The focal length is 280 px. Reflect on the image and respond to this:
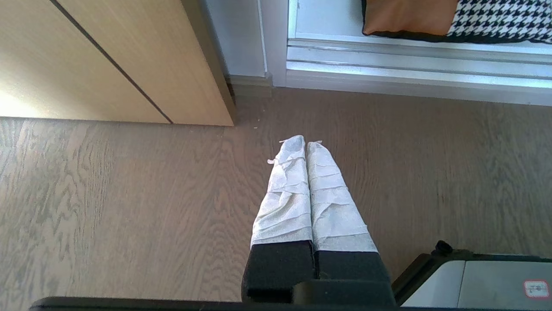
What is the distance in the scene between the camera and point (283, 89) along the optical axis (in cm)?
76.5

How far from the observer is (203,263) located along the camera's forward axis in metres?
0.64

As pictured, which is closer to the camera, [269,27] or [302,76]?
[269,27]

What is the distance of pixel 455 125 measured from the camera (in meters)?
0.74

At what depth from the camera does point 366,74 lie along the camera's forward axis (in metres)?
0.70

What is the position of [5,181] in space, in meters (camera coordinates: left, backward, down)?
(0.663, -0.685, 0.064)

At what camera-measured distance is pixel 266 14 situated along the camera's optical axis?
0.51 m

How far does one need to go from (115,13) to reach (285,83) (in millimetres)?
463

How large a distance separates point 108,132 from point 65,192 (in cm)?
17.6

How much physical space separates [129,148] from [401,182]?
2.250ft

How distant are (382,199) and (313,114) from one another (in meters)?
0.28

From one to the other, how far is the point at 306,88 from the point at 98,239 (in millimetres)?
637

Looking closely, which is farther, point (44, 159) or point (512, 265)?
point (44, 159)

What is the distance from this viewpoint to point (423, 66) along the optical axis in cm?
70.3

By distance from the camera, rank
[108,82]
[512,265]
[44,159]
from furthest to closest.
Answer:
1. [44,159]
2. [108,82]
3. [512,265]

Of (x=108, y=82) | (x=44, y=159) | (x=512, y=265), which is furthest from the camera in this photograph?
(x=44, y=159)

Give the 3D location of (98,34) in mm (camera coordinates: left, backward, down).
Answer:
(248, -392, -168)

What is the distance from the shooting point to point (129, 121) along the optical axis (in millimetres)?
729

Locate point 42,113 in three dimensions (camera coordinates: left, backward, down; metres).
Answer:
(0.569, -0.683, -0.103)

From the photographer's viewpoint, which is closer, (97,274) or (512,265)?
(512,265)

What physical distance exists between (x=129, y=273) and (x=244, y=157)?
375 mm

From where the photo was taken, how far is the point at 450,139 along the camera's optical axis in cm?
72.5

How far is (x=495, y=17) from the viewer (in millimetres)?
620
